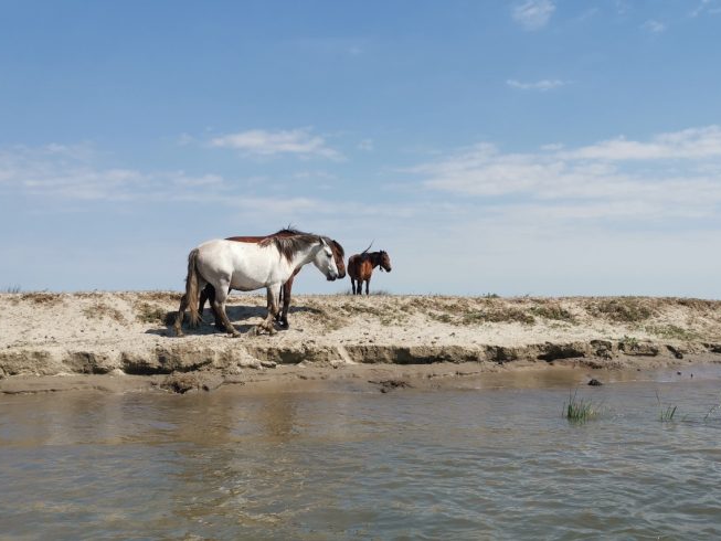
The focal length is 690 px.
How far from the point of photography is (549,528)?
5.44m

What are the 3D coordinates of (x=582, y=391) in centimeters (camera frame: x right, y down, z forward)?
(388, 211, 1191)

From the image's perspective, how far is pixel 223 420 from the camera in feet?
31.7

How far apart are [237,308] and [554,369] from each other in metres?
7.06

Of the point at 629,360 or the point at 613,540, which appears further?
the point at 629,360

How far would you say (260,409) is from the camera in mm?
10463

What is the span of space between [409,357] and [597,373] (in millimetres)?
3744

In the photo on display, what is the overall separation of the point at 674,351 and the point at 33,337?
12905 mm

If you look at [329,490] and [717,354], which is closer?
[329,490]

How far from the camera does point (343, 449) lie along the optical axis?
7947 mm

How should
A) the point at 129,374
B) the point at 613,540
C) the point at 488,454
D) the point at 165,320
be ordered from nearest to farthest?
the point at 613,540, the point at 488,454, the point at 129,374, the point at 165,320

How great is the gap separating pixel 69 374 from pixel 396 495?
26.1ft

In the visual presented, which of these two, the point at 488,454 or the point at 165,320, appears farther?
the point at 165,320

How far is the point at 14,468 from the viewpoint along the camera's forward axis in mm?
7531

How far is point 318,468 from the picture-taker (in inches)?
283

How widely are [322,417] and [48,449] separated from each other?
3.46 metres

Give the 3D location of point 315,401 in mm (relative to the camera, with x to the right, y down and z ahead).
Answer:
(-716, 2092, 11132)

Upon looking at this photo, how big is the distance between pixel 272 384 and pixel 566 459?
6173mm

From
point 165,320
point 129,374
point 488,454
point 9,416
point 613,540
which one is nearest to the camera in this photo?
point 613,540

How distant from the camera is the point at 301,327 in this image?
14571 mm

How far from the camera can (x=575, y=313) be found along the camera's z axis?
16555mm

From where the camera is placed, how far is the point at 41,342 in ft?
42.5

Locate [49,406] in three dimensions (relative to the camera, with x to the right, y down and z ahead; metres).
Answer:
(-4.71, 2.07, 10.79)
